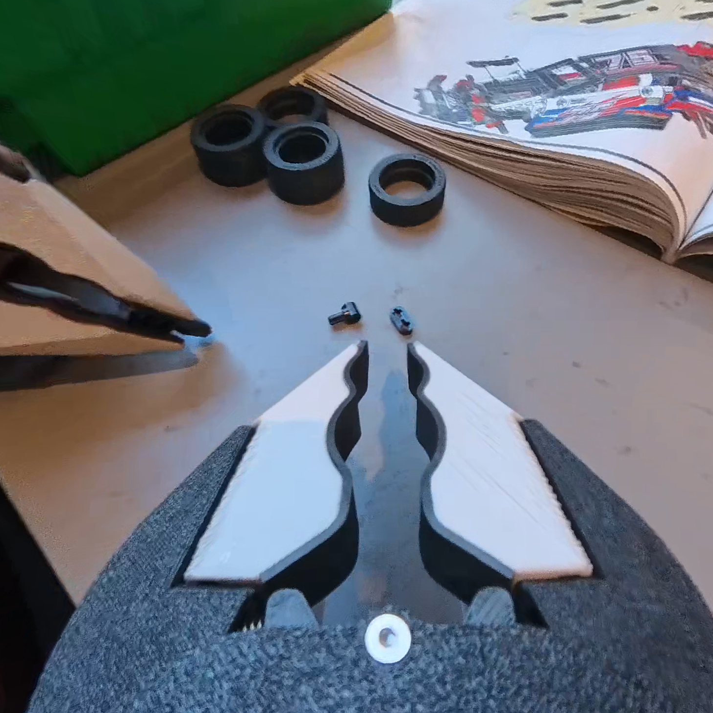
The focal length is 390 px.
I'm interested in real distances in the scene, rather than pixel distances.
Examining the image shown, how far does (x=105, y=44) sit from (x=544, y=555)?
0.302 metres

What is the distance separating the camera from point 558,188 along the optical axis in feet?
0.684

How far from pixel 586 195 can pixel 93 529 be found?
0.898 ft

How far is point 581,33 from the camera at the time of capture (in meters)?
0.262

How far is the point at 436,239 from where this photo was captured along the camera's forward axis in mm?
219

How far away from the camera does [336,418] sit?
0.097 metres

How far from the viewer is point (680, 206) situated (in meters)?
0.177

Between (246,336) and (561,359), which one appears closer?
(561,359)

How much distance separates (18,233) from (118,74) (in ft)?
0.493

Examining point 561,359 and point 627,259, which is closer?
point 561,359

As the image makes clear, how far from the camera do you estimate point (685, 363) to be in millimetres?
169

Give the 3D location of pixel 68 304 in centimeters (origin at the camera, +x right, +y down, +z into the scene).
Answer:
(-10.7, -1.9, 16.3)

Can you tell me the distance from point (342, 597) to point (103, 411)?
0.134m

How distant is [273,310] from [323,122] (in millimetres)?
136

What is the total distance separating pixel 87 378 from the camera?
0.198 meters

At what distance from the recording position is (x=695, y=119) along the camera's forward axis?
192mm

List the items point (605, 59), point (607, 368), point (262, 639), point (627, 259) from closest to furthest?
1. point (262, 639)
2. point (607, 368)
3. point (627, 259)
4. point (605, 59)

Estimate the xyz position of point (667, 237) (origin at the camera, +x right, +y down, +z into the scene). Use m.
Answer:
(0.155, -0.058, 0.187)

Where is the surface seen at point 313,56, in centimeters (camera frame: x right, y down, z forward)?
(-2.8, -21.7, 31.1)

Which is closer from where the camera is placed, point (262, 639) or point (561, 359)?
point (262, 639)

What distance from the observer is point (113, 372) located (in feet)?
0.650

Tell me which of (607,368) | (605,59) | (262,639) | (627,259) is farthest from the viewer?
(605,59)

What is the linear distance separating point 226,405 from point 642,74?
0.279 metres
